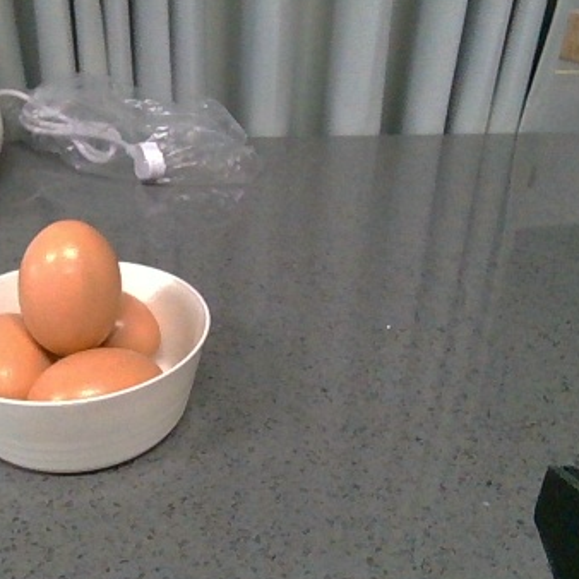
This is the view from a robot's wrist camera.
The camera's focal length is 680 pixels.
In this photo, which way must the round white bowl at (72, 417) travel vertically to reach the egg at (72, 286): up or down?
(A) down
(B) up
(B) up

State whether the gripper appears to the left or right of the egg at (72, 286) in the photo.
(A) right
(B) left
(A) right

Determine whether the round white bowl at (72, 417) must move left or right to become horizontally centred in the image.
(A) right
(B) left
(A) right

